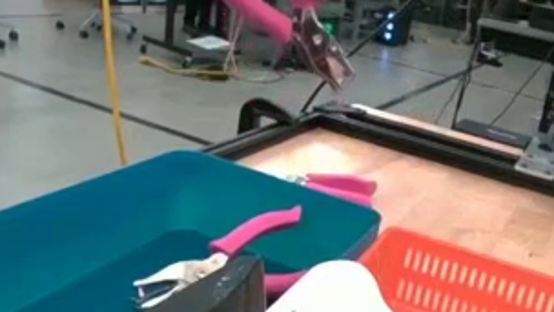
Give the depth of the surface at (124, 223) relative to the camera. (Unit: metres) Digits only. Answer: 0.48
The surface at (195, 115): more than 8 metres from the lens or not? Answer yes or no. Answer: No
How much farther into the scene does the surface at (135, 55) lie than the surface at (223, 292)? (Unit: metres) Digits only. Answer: 4.34
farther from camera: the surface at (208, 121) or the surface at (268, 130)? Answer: surface at (208, 121)
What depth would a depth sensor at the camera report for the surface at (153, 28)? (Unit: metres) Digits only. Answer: 4.77
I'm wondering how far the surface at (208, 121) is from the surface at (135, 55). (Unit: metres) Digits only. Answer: 1.36
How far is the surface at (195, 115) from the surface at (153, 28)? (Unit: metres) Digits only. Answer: 1.65
